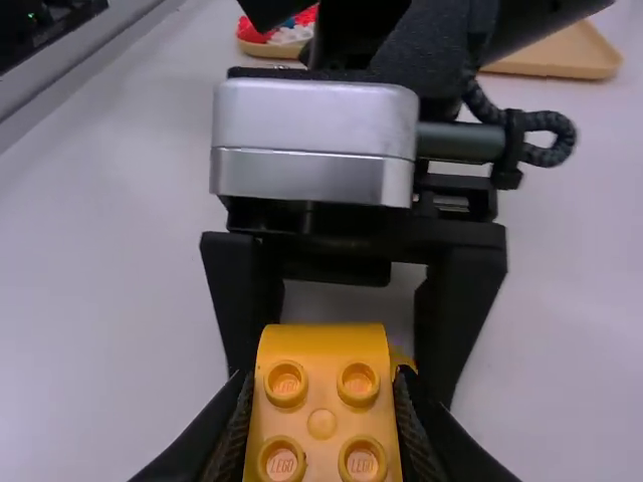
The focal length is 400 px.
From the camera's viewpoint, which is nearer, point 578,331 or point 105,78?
point 578,331

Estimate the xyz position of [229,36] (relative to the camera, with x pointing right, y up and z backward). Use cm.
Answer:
(-10.5, 23.6, -44.1)

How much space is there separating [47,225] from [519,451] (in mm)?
270

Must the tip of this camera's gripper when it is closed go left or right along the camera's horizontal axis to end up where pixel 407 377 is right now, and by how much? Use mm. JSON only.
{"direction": "right", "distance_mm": 18}

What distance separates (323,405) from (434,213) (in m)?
0.081

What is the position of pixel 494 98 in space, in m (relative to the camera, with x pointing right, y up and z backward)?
(0.152, 0.130, -0.346)

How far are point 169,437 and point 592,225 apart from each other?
0.255 metres

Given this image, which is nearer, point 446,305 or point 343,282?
point 446,305

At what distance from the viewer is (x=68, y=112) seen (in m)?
0.323

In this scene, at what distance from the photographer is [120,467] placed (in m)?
0.146

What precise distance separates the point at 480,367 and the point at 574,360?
4.3 centimetres

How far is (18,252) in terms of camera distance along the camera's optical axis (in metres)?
0.218

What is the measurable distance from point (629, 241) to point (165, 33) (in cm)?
48.5

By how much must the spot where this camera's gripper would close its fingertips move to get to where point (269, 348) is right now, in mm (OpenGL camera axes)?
(-14, 9, -4)

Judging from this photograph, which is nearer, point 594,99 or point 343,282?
point 343,282

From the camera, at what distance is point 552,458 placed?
5.88 inches

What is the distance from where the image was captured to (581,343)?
0.599 feet

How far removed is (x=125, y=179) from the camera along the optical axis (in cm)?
26.3

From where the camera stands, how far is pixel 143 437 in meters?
0.153

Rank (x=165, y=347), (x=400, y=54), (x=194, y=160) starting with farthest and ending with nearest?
(x=194, y=160), (x=165, y=347), (x=400, y=54)

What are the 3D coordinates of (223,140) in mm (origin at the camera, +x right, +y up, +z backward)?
(-22, 23, -87)

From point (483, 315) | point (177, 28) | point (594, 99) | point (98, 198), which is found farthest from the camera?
point (177, 28)

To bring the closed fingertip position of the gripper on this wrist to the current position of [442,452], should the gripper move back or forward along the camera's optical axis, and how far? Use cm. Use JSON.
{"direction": "back", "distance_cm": 3.5}

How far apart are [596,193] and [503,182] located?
0.195 meters

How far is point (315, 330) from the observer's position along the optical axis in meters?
0.104

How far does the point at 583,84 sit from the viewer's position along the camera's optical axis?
1.198ft

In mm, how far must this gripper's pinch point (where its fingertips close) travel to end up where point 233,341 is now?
54
